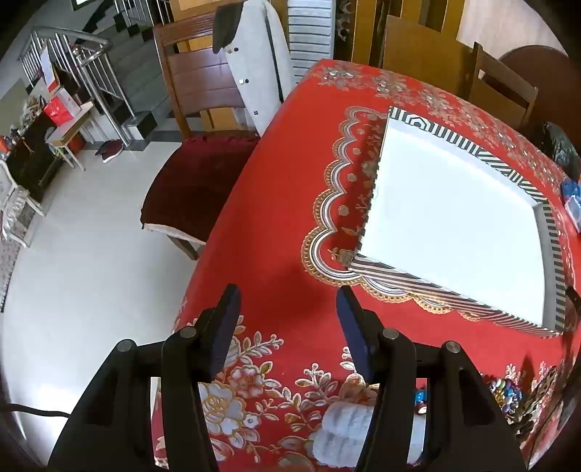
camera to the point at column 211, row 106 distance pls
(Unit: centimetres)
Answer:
It's roughly 67.7 centimetres from the lens.
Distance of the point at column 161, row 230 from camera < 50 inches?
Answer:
yes
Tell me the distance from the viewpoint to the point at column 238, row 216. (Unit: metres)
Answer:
That's 0.210 metres.
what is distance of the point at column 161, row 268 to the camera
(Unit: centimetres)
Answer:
97.1 centimetres.
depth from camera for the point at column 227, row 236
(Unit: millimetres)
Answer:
Around 202 millimetres.
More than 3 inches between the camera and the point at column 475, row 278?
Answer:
yes
